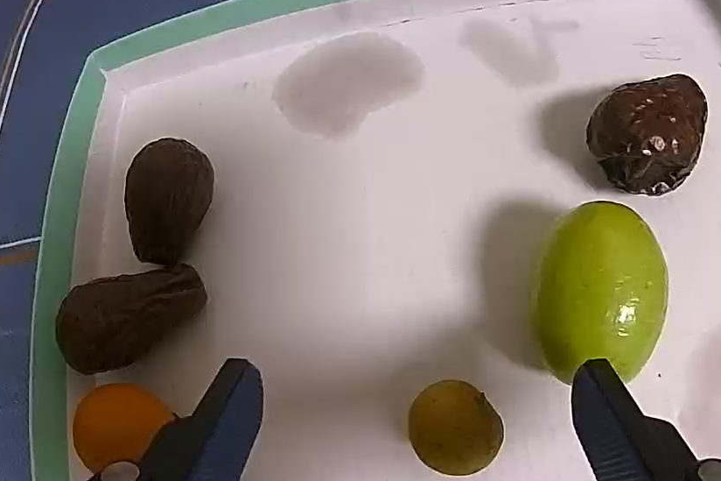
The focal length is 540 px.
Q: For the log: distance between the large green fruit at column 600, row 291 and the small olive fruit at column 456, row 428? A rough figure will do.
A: approximately 5 cm
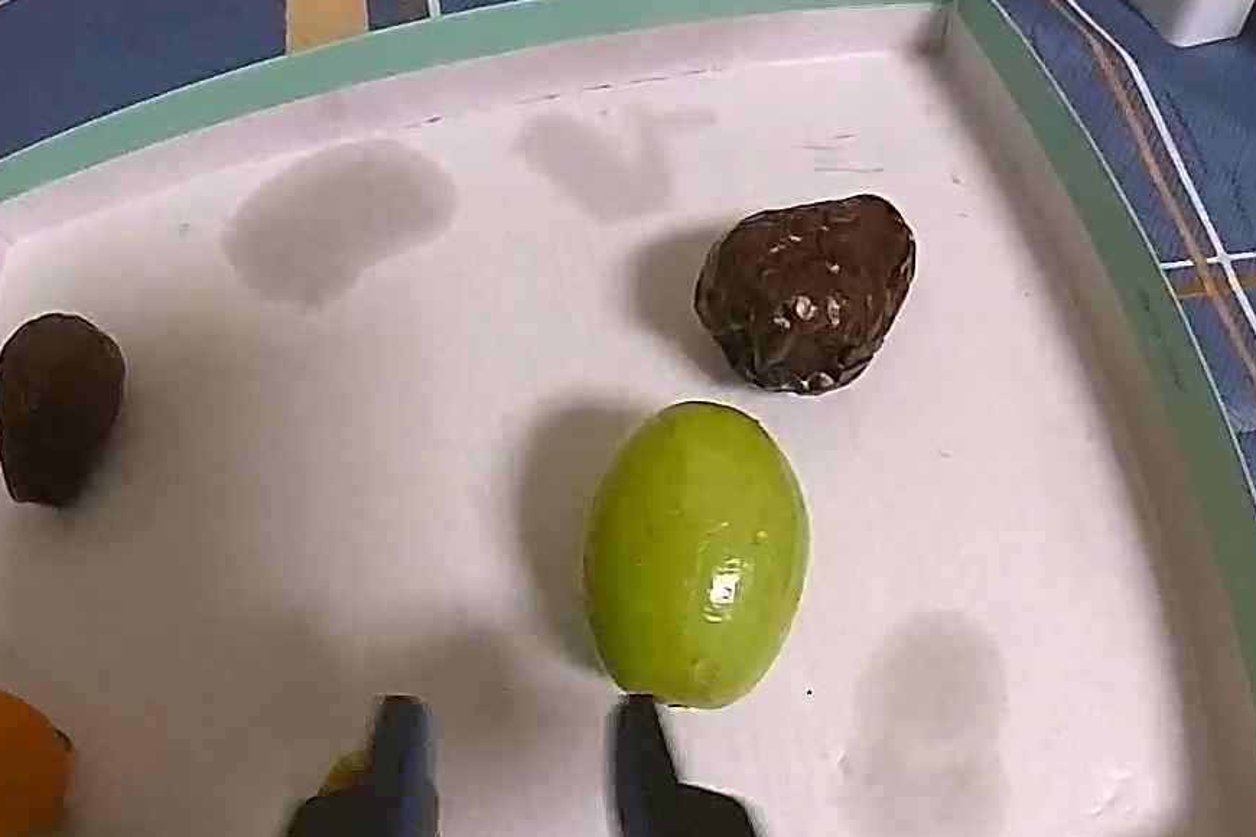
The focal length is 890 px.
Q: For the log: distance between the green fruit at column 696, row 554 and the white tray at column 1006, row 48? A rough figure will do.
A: approximately 16 cm
